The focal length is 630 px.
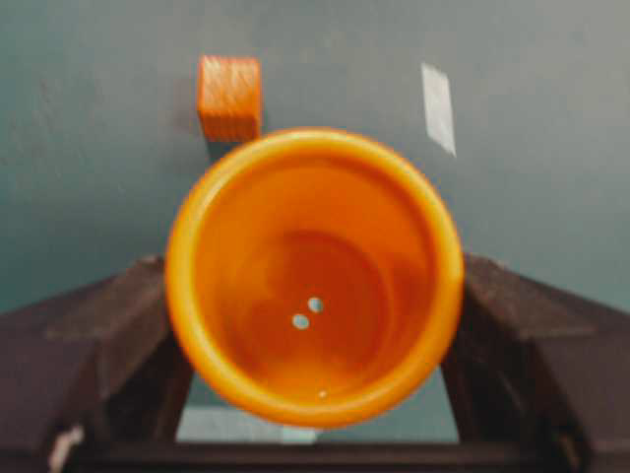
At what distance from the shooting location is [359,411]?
10.6 cm

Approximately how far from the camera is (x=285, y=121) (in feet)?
0.940

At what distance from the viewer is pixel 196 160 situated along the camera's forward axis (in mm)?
279

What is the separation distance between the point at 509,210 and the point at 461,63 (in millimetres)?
76

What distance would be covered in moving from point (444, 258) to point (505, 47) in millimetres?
217

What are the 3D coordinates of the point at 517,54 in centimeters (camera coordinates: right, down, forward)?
(10.3, -8.5, 30.0)

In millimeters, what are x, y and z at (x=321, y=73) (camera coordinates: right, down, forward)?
(8, -75, 295)

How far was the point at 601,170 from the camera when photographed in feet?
0.927

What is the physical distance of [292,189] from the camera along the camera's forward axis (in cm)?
13.7

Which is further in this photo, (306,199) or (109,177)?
(109,177)

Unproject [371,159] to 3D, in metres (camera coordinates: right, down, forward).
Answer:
(0.013, -0.015, 0.125)

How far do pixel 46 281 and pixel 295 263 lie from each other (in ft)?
0.486

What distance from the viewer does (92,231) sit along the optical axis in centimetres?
26.8

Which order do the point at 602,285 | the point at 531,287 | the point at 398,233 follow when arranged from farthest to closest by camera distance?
the point at 602,285 > the point at 398,233 > the point at 531,287

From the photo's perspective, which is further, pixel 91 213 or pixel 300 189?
pixel 91 213

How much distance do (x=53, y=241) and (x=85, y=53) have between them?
9.3 centimetres

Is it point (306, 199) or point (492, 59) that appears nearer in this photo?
point (306, 199)

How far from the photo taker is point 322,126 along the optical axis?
0.286 meters

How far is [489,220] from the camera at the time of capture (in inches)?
10.79

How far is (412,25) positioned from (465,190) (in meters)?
0.088

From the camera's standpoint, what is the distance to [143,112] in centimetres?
28.6

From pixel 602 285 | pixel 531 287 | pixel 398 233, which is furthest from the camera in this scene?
pixel 602 285

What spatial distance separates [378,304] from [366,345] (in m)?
0.010
